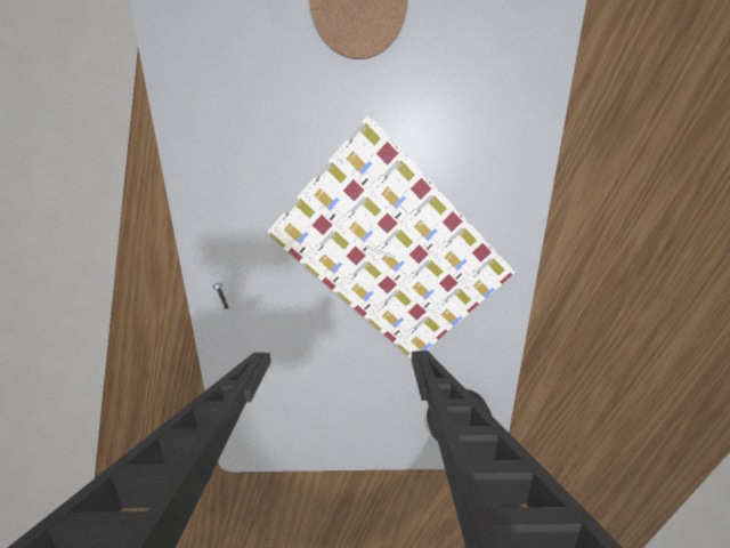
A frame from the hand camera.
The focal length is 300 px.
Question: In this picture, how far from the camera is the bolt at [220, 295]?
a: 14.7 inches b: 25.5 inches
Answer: a

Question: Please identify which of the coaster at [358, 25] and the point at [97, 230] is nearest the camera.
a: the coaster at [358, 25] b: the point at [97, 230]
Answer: a

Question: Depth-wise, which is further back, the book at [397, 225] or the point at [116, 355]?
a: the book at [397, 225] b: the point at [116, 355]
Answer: b

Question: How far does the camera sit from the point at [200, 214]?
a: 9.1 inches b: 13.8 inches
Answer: b

